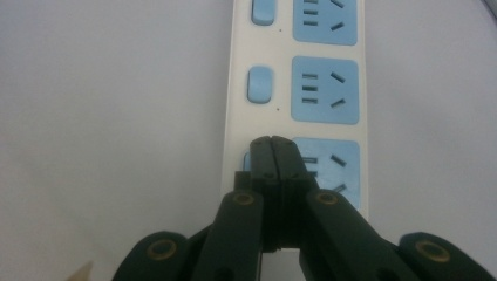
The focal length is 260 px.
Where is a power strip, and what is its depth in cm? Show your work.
Location: (297, 84)
Endpoints: (227, 108), (366, 108)
Span in the image = 366 - 227 = 139 px
Real span: about 6.9 cm
Depth = focal length * real span / span in the image = 260 * 6.9 / 139 = 12.9 cm
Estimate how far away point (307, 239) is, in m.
0.072
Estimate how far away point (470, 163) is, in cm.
15.7
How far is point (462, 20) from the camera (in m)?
0.171
